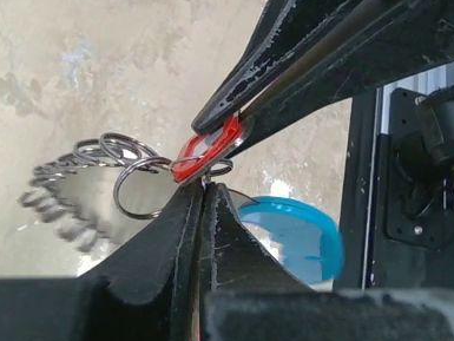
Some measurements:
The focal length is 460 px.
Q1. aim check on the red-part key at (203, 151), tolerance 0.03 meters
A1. Yes.

